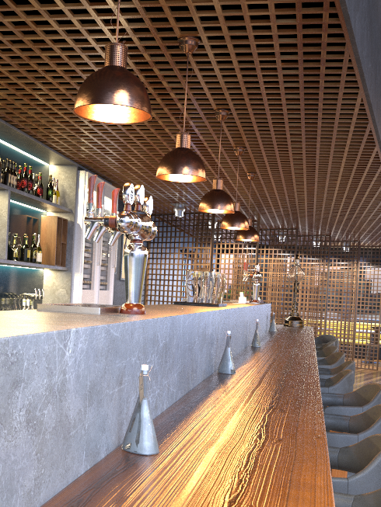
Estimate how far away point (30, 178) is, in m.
5.917
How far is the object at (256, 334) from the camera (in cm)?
513.4
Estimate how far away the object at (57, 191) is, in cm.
678.2
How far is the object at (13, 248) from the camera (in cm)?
597.0
